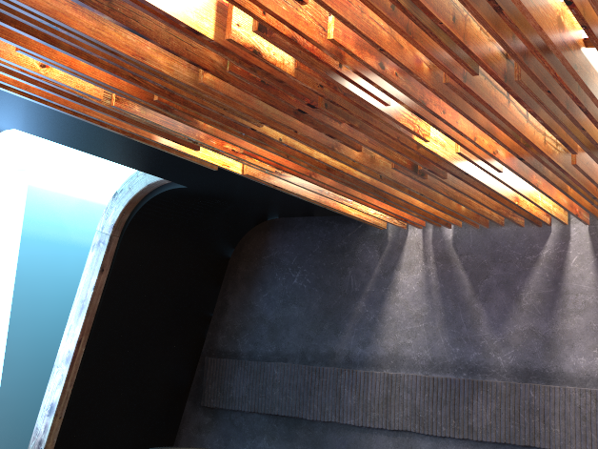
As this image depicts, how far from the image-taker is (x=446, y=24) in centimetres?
286

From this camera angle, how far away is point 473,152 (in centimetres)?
452

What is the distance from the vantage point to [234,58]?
3.32 metres

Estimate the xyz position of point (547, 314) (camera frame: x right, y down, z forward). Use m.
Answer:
(1.86, 0.66, 6.55)

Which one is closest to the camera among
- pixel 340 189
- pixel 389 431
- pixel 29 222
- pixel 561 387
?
pixel 340 189

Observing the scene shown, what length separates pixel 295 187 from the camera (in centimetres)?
590

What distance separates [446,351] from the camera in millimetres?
6897

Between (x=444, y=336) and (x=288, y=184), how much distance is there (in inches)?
80.0

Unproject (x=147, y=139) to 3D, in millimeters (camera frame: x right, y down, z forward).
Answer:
(-874, -487, 4740)

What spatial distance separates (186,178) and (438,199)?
6.07ft

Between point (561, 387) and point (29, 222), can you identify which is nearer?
point (561, 387)

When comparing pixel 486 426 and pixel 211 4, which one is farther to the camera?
pixel 486 426

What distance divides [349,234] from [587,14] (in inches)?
190

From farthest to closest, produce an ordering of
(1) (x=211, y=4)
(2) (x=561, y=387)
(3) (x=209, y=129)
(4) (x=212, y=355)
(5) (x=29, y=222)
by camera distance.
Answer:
(4) (x=212, y=355)
(5) (x=29, y=222)
(2) (x=561, y=387)
(3) (x=209, y=129)
(1) (x=211, y=4)

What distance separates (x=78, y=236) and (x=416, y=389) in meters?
3.47

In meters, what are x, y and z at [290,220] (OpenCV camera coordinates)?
(-0.08, -0.04, 7.84)

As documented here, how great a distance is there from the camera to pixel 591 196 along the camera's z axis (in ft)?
17.6

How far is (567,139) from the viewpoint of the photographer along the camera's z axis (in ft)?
13.9

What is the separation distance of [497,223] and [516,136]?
245cm

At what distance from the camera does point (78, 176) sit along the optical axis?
26.4 ft

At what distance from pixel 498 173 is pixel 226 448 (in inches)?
159

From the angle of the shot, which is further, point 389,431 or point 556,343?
point 389,431

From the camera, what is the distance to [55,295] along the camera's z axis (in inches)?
306
